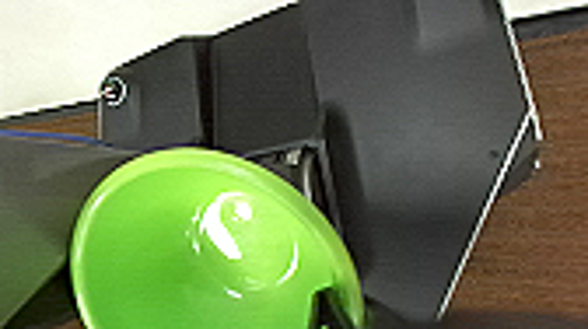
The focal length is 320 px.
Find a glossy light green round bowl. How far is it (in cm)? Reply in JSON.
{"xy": [208, 250], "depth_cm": 17.1}
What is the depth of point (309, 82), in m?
0.457
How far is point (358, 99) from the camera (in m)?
0.399
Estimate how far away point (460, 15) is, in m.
0.368
